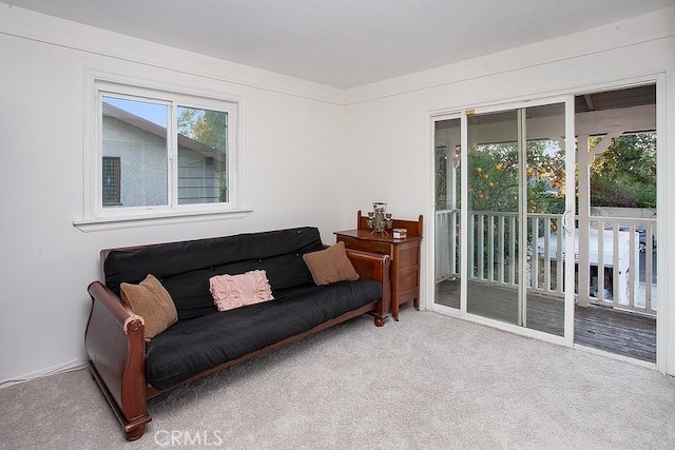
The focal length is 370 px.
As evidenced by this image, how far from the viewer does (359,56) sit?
3.33 m

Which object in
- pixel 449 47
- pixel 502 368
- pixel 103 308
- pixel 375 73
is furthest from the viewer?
pixel 375 73

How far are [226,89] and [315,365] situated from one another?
253 cm

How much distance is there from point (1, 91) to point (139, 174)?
0.95 metres

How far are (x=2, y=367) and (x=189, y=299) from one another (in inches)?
47.0

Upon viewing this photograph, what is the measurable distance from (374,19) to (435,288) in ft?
8.49

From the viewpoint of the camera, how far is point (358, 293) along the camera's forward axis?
126 inches

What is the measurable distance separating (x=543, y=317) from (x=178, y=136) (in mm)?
3524

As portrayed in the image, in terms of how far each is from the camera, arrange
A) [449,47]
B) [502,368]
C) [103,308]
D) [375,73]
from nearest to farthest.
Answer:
[103,308] < [502,368] < [449,47] < [375,73]

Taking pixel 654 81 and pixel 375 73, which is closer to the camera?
pixel 654 81

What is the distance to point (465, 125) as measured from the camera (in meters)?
3.58

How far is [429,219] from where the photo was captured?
383 centimetres

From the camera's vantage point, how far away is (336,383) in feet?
8.06

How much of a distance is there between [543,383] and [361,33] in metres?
2.78

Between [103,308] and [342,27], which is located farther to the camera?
[342,27]

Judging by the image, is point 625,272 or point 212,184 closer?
point 212,184

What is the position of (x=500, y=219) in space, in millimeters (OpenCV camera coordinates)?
(1484, -48, 3396)

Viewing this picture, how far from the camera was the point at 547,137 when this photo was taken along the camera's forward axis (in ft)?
10.2

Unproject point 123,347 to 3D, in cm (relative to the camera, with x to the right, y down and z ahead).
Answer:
(-111, 64, 195)

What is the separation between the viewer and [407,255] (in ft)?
12.1

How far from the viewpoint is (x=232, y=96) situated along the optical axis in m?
3.46

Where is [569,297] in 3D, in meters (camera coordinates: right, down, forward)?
(1.89, 0.59, 3.04)

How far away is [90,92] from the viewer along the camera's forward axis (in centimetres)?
267
